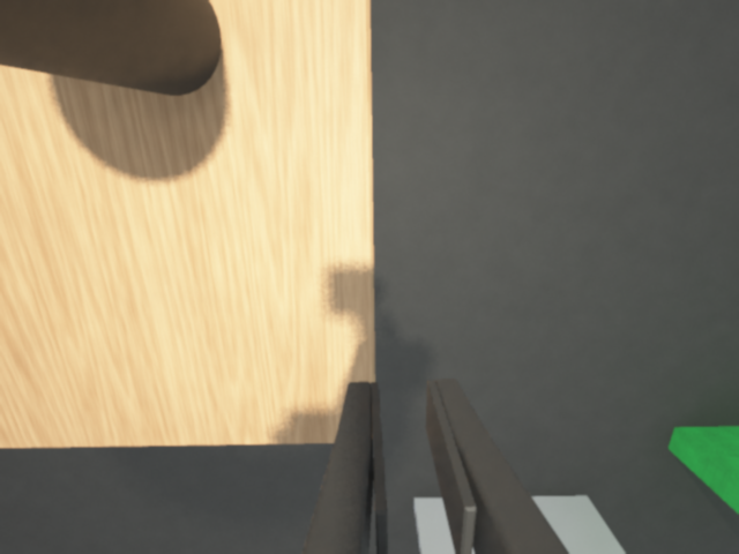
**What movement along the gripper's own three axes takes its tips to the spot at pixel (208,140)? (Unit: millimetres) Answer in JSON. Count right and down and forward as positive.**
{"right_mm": -94, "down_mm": -85, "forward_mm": 104}

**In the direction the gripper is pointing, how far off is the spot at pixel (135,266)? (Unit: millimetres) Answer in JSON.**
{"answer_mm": 103}

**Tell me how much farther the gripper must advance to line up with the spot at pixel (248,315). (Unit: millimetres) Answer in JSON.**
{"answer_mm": 102}

